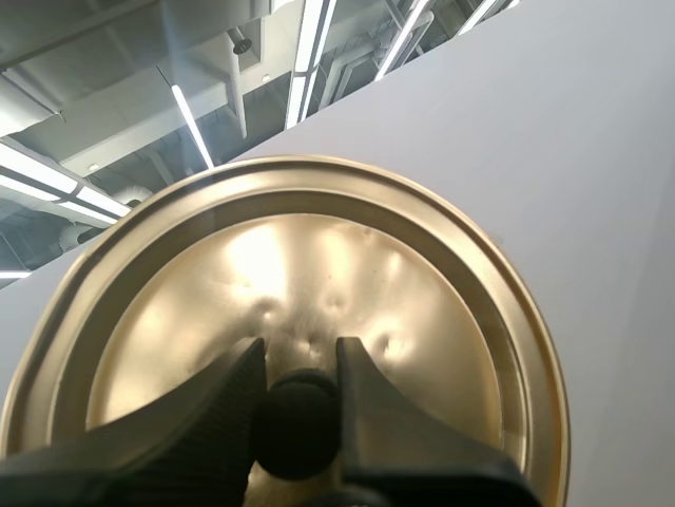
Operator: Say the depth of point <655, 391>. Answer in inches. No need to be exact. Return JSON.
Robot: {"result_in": 13}
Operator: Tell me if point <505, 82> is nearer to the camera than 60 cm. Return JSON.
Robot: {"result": true}
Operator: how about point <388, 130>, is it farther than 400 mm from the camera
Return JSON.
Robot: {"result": false}
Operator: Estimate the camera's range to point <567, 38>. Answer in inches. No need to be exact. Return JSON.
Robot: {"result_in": 11}
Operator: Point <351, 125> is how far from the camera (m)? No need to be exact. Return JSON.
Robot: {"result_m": 0.23}
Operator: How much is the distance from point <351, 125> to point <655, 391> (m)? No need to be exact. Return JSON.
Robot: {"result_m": 0.32}
